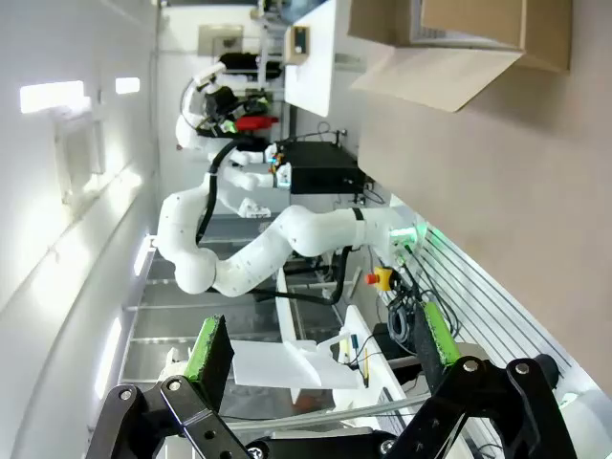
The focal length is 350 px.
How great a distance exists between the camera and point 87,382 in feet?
7.80

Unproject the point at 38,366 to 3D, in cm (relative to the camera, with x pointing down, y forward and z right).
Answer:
(89.4, 176.8, -182.8)

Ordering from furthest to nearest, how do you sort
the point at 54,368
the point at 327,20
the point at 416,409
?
the point at 54,368 → the point at 327,20 → the point at 416,409

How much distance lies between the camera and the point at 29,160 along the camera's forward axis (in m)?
1.94

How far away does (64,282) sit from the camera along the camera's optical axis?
2326 mm

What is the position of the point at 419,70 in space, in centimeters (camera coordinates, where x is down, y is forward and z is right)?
(-25.0, 46.5, 17.2)

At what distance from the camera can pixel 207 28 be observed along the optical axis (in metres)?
4.91

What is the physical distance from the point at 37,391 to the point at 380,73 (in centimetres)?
262.2

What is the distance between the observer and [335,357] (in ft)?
4.60

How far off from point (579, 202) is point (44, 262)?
2.88 metres

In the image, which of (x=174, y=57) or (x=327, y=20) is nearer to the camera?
(x=327, y=20)

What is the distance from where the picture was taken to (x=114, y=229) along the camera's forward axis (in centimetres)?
341.5

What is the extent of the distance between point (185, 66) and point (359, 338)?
546.9 centimetres

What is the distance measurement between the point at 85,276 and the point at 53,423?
1359 mm

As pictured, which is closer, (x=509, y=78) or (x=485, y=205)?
(x=509, y=78)

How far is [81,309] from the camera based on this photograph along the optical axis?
2.56m

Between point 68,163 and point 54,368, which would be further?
point 68,163

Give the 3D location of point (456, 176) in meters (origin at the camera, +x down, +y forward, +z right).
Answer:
(-0.114, 0.613, 0.288)

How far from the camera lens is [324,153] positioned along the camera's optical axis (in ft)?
11.05

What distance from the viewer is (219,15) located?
4.87 m

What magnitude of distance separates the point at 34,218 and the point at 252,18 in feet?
15.73

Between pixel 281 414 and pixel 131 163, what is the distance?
3518 mm

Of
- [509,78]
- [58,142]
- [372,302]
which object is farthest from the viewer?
[372,302]
